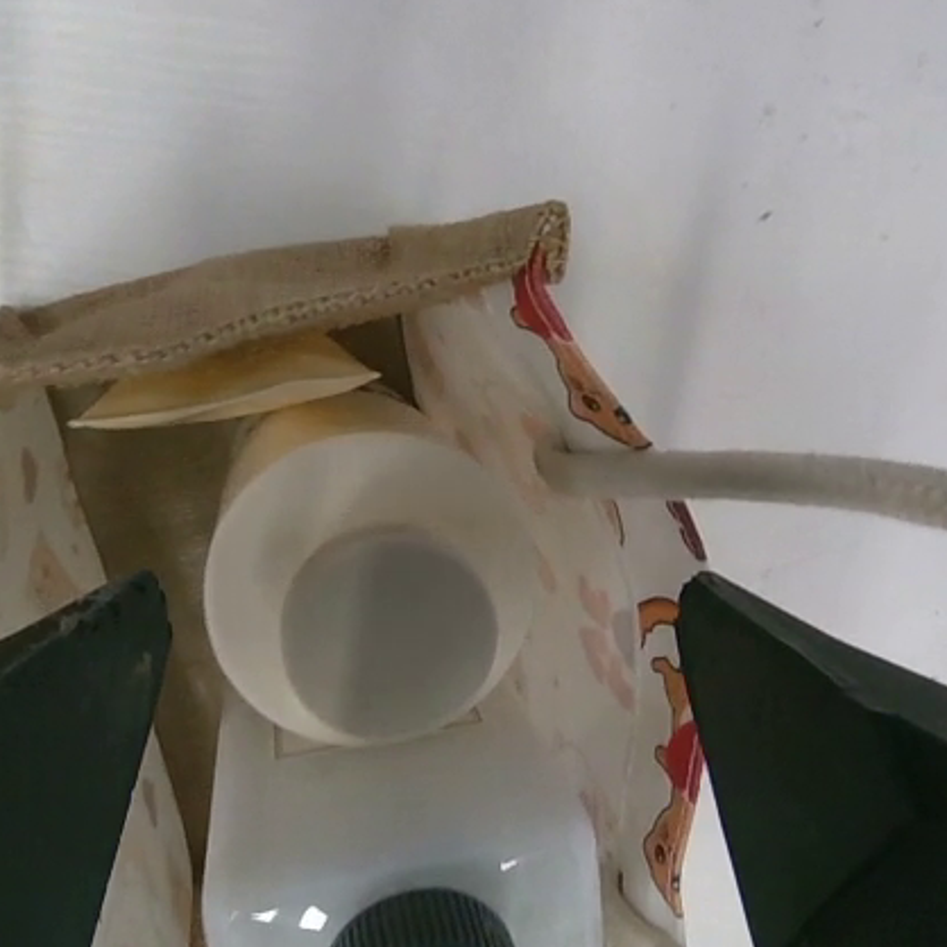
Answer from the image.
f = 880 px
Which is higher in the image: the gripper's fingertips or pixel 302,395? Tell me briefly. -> Pixel 302,395 is higher in the image.
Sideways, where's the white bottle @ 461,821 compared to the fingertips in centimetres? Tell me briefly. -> About 0.7 cm to the right.
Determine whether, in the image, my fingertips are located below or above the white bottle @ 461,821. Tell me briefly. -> The fingertips appear above the white bottle @ 461,821 in the image.
